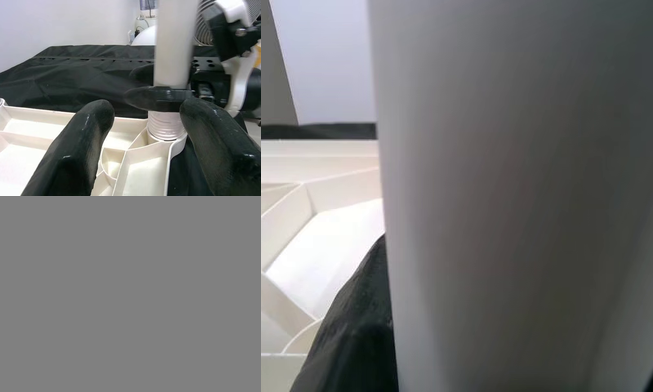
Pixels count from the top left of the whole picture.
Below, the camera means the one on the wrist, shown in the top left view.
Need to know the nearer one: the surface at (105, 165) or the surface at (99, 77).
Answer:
surface at (105, 165)
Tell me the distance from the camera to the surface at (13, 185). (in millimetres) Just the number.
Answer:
195
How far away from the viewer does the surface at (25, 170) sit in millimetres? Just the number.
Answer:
208
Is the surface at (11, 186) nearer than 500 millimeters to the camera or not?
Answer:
Yes.
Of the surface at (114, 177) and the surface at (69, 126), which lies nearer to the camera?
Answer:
surface at (69, 126)
